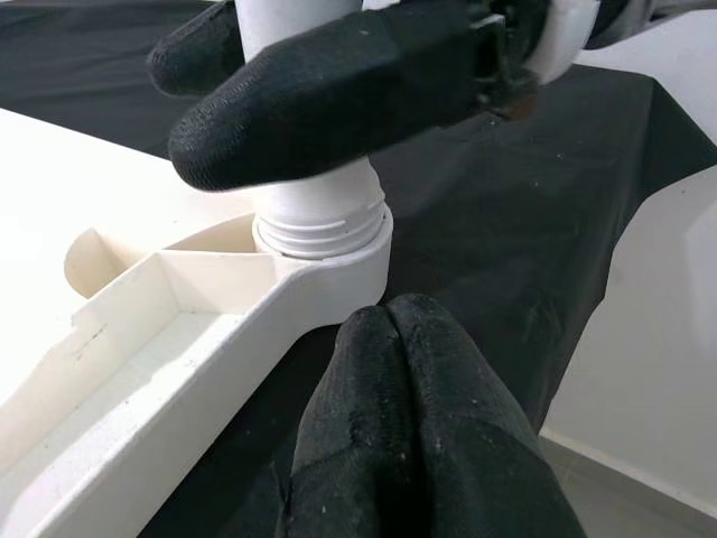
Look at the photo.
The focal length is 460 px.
The depth of the surface at 547,260 is 10 inches.
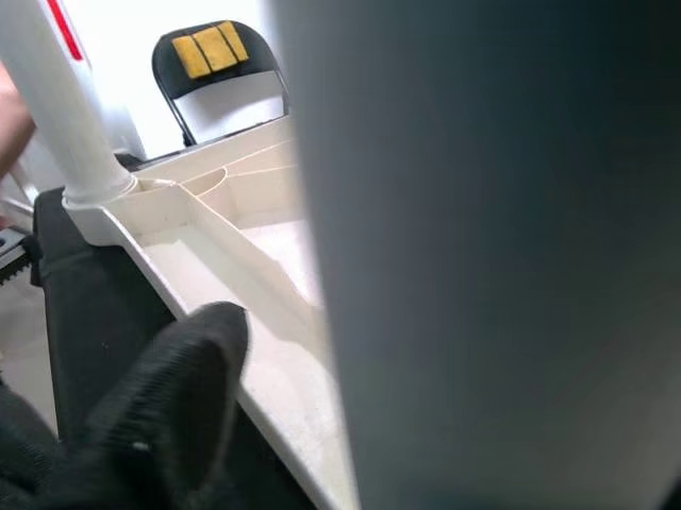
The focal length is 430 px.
The depth of the surface at 593,379 is 3 inches.
